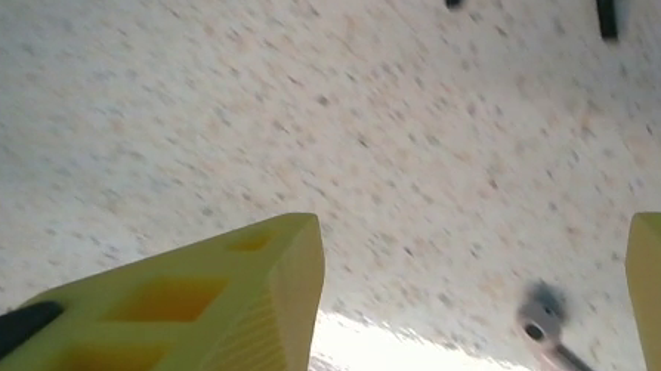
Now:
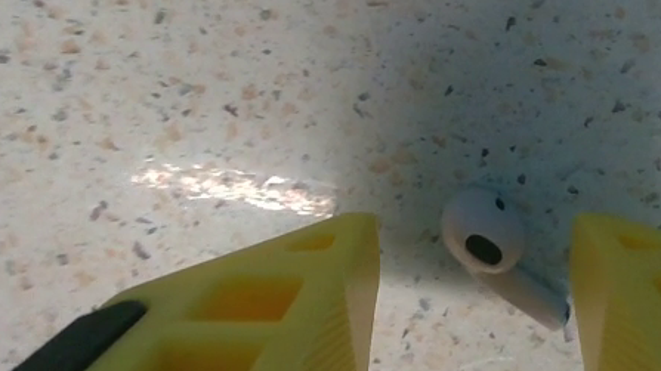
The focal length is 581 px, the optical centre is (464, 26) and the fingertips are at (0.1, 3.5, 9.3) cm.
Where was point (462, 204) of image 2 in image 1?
[525, 308]
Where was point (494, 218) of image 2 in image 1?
[542, 315]
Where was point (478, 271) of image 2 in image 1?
[533, 348]
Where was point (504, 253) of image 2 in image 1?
[546, 335]
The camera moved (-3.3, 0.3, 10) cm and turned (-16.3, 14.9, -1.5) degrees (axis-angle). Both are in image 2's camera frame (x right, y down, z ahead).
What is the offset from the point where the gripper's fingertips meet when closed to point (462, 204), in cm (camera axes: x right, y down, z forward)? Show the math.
Same point in image 1: (525, 308)
Lens distortion: small
With the camera's turn undone = (525, 308) rotated by (16.3, -14.9, 1.5) degrees = (368, 124)
Shift in x = 368 - 462 = -94 px
Pixels from centre = 368 - 464 = -96 px
Depth = (focal length * move right - pixels from centre * move ahead) / shift = (581 * (-3.3) - (-96) * 10) / (-94) = (-1917.3 - (-960)) / (-94) = -957.3 / (-94) = 10.2 cm
Right of the camera = (x - centre x) * depth / focal length = (462 - 464) * 10.2 / 581 = 0.0 cm
Down from the camera = (y - centre y) * depth / focal length = (204 - 26) * 10.2 / 581 = 3.1 cm
From the fingertips = (right, down, depth) - fingertips = (0.0, 3.1, 10.2) - (0.1, 3.5, 9.3) = (-0.1, -0.4, 0.9) cm
Between the fingers? maybe
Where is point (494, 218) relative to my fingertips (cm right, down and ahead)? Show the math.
Same point in image 1: (542, 315)
Lens distortion: small
With the camera's turn undone = (542, 315) rotated by (16.3, -14.9, 1.5) degrees = (384, 129)
Shift in x = 384 - 494 = -110 px
Pixels from centre = 384 - 464 = -80 px
Depth = (focal length * move right - pixels from centre * move ahead) / shift = (581 * (-3.3) - (-80) * 10) / (-110) = (-1917.3 - (-800)) / (-110) = -1117.3 / (-110) = 10.2 cm
Right of the camera = (x - centre x) * depth / focal length = (494 - 464) * 10.2 / 581 = 0.5 cm
Down from the camera = (y - centre y) * depth / focal length = (218 - 26) * 10.2 / 581 = 3.4 cm
From the fingertips = (right, down, depth) - fingertips = (0.5, 3.4, 10.2) - (0.1, 3.5, 9.3) = (0.4, -0.1, 0.9) cm
Between the fingers? maybe
